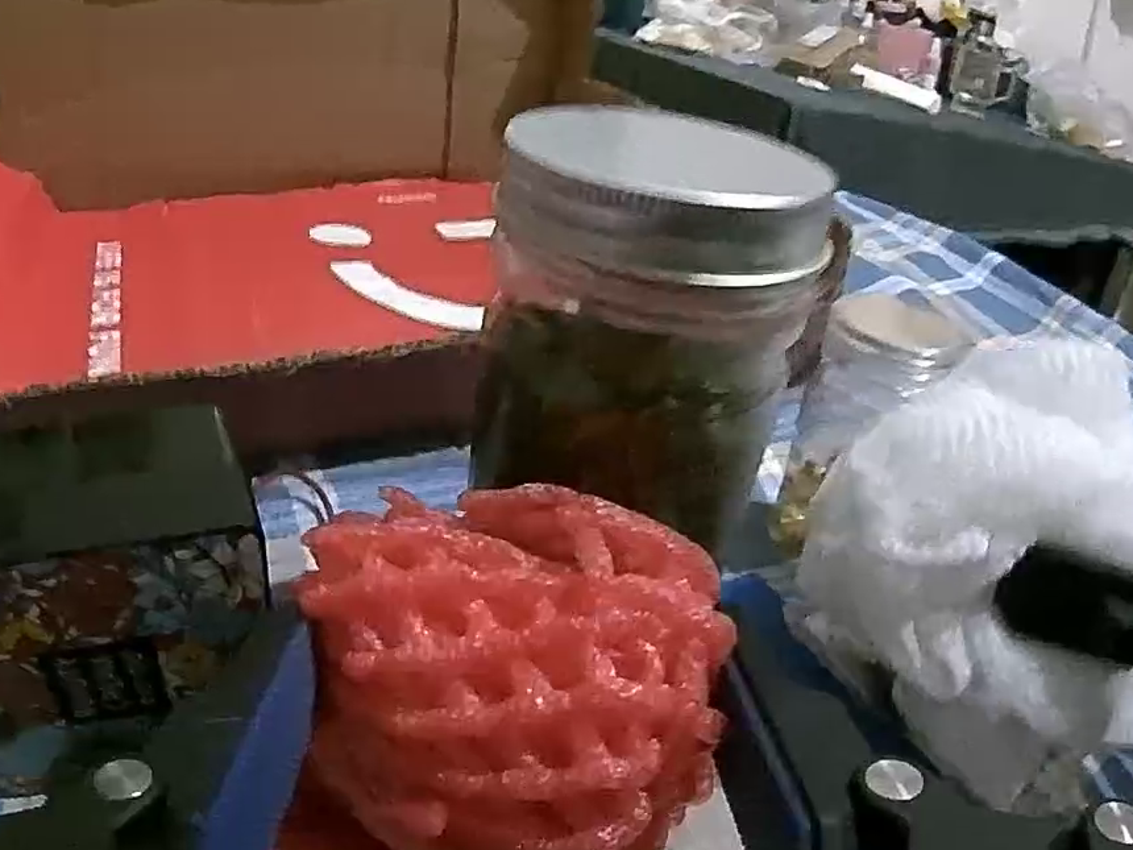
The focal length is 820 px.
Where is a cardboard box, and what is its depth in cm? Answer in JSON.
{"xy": [148, 90], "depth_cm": 39.0}
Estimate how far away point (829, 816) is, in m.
0.071
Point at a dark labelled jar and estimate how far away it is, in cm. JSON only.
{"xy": [659, 251], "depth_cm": 11.1}
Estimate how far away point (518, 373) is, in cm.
13.8
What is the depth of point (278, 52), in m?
0.410
